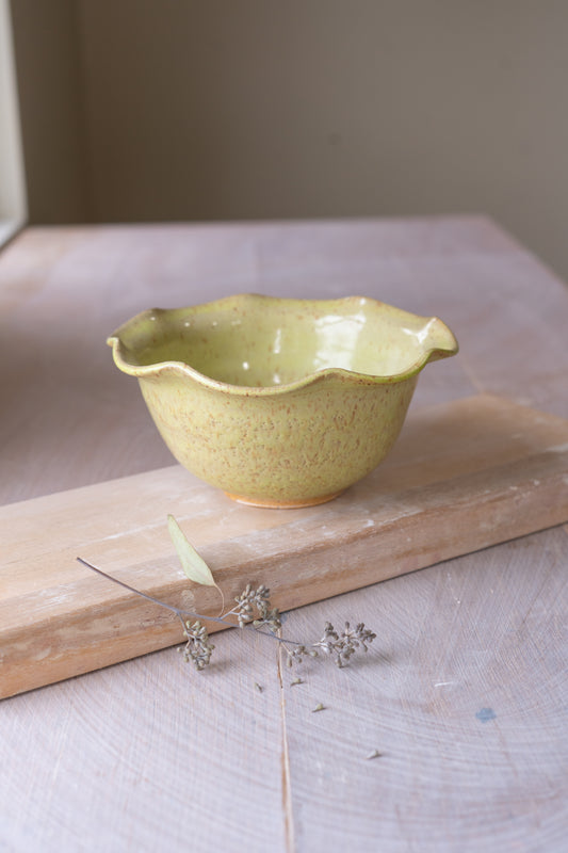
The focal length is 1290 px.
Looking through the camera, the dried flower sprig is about 62 centimeters away.
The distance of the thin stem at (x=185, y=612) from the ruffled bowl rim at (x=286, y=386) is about 12 centimeters.
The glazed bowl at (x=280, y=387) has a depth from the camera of 60 centimeters.
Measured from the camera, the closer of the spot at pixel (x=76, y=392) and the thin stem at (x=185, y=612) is the thin stem at (x=185, y=612).
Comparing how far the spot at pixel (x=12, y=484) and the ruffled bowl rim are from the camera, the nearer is the ruffled bowl rim.
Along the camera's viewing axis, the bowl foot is 67 centimeters out.
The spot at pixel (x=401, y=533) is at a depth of 66 centimeters.
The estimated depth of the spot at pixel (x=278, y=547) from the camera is 64 centimeters.
